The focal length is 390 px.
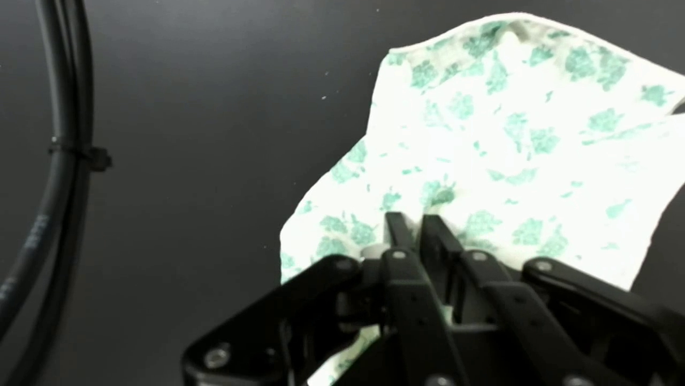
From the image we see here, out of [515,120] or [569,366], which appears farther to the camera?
[515,120]

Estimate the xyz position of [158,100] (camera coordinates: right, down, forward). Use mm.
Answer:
(-115, -58, 242)

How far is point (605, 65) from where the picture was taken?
0.17 m

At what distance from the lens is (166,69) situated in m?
0.24

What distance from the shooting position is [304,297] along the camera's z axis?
4.08 inches

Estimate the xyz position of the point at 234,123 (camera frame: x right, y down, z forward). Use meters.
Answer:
(-0.065, -0.042, 0.232)

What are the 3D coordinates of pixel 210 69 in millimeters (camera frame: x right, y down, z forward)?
(-79, -73, 230)

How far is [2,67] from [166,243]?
0.544 ft

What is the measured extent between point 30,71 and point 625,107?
13.68 inches

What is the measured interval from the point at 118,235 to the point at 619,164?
289mm

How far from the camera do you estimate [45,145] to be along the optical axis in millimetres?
269

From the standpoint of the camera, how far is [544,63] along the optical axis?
184 mm

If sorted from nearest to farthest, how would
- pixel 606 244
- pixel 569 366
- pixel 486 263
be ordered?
pixel 569 366 < pixel 486 263 < pixel 606 244

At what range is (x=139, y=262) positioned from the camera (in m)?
0.26

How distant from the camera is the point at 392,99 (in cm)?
19.9

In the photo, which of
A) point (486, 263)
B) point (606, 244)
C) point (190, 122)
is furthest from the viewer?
point (190, 122)

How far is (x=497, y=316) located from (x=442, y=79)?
5.31 inches

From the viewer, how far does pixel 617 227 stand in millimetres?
164

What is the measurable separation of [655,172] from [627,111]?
0.03 meters

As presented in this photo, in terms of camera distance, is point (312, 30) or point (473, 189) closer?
point (473, 189)

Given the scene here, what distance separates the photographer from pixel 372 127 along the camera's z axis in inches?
7.97

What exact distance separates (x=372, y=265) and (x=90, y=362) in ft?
0.89
